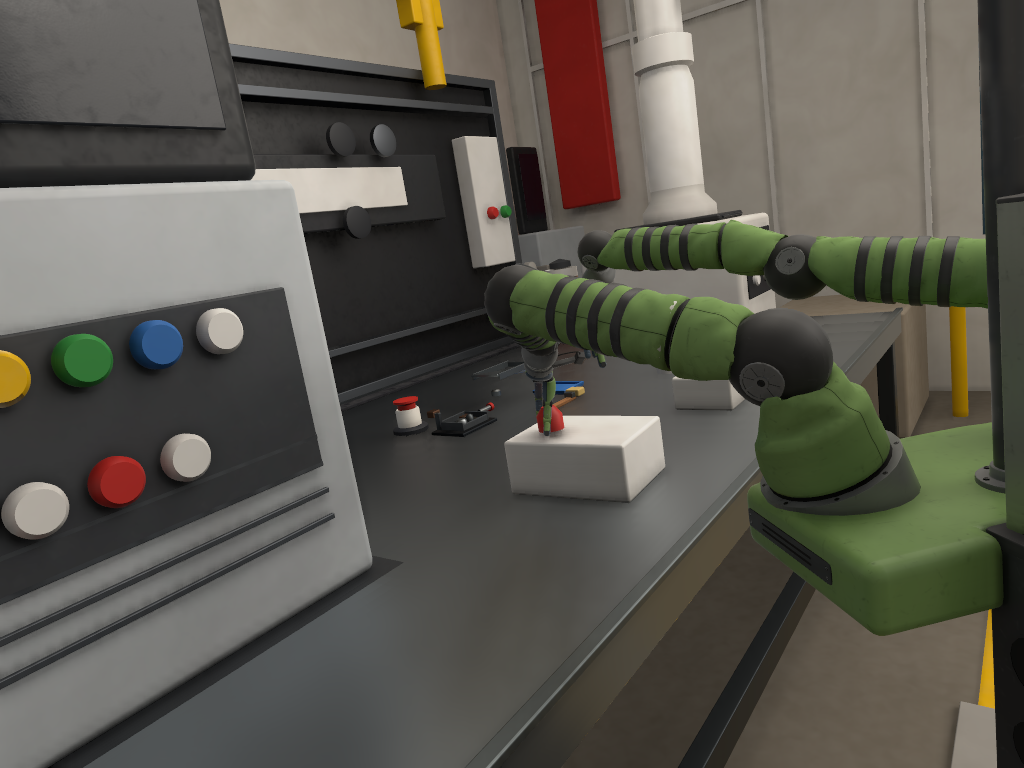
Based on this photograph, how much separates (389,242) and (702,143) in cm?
288.7

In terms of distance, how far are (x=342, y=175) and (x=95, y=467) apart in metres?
2.359

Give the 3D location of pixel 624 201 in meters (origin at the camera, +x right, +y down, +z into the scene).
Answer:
(0.909, -1.475, 5.654)

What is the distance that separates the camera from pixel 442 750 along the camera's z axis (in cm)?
83.4

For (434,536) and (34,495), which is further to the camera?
(434,536)

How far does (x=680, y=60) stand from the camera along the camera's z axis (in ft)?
10.570

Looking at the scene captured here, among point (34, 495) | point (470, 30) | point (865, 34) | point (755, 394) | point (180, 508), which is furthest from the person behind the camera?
point (470, 30)

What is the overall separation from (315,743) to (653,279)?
107.01 inches

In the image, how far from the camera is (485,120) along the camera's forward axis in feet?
13.151

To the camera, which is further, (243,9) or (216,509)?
(243,9)

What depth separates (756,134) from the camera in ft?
16.220

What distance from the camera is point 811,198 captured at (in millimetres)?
4840

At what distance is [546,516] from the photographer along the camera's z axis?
147.8 cm

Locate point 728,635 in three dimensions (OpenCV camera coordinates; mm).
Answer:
(737, 856, 2382)

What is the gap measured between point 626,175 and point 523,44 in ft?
4.728

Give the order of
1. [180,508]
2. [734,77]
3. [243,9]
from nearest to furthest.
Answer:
[180,508] → [243,9] → [734,77]

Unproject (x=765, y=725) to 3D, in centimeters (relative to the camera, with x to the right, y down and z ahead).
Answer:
(70.5, 95.0, 194.7)

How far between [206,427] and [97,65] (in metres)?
0.531

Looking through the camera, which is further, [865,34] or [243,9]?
[865,34]

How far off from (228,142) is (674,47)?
264.4 cm

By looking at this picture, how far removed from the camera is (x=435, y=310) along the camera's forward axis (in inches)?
144.43

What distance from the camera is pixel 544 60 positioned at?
5.599 m

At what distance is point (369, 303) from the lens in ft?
10.851
